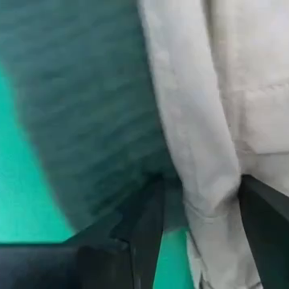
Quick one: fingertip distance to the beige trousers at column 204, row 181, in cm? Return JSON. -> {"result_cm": 1.0}
